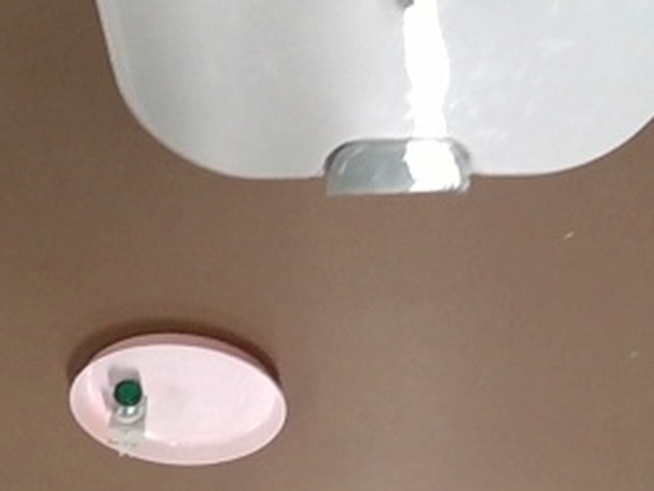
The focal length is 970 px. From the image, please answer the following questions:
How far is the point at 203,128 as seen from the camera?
42.0 centimetres

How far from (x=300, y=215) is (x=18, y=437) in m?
0.387

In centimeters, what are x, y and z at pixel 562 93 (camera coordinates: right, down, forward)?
(9.7, -6.2, 40.7)

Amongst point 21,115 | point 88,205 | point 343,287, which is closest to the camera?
point 21,115

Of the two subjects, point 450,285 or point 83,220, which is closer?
point 83,220

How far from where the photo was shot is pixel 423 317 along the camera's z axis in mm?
756

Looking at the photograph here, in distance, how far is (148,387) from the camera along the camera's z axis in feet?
2.663

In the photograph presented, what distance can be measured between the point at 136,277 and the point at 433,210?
224 mm

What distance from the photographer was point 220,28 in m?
0.383

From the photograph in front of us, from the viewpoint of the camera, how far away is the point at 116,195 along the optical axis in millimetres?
656

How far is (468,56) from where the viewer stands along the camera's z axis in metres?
0.394

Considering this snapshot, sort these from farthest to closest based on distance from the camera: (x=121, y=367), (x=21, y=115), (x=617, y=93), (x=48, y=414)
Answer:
(x=48, y=414) > (x=121, y=367) > (x=21, y=115) > (x=617, y=93)

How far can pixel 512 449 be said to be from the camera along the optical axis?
0.901m

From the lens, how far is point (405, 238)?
689 millimetres

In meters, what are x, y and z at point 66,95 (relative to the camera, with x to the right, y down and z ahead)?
(-0.158, -0.089, 0.595)

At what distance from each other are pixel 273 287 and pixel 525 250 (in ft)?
0.613

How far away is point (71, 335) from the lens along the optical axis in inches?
30.15

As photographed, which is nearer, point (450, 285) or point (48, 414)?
point (450, 285)

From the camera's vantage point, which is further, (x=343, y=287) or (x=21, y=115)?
(x=343, y=287)

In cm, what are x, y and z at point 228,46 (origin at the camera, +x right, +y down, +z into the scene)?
(-3.9, -7.8, 38.9)

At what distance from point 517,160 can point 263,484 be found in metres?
0.597

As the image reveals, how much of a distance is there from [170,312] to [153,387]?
9.8 centimetres

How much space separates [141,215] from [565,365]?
373 millimetres
